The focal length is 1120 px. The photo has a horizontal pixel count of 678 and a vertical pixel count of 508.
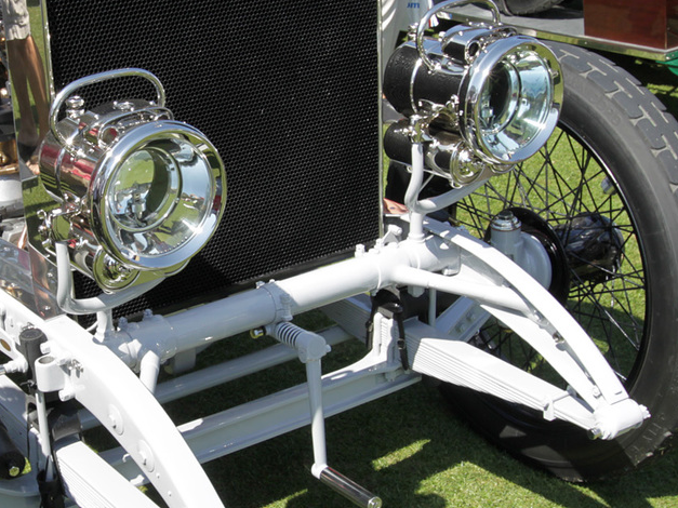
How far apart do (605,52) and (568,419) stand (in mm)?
3170

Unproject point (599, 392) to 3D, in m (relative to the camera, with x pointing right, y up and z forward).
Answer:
(0.49, -0.27, 2.26)

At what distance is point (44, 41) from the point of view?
2016 mm

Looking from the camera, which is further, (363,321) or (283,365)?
(283,365)

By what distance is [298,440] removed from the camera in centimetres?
308

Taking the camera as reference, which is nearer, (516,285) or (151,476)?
(151,476)

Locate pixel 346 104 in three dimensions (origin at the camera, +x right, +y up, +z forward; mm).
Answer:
(13, 326, 2458)

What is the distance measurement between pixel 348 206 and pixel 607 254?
66 centimetres

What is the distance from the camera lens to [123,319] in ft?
7.19

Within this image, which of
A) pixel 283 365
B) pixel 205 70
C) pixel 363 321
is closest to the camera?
pixel 205 70

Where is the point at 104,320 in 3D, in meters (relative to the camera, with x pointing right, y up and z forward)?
(-0.43, -0.12, 2.02)

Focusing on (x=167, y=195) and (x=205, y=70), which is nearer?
(x=167, y=195)

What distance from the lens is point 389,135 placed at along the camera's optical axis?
8.03 feet

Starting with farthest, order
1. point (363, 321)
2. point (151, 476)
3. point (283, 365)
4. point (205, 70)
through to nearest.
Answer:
point (283, 365), point (363, 321), point (205, 70), point (151, 476)

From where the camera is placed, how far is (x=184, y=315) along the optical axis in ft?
7.17

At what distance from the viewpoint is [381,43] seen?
2515 mm

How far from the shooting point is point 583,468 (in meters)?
2.76

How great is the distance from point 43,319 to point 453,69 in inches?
37.5

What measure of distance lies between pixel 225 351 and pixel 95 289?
1.18m

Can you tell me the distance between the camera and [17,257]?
2154mm

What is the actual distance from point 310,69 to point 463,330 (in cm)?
72

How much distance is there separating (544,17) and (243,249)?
3.58m

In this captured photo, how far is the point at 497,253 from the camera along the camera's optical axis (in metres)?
2.42
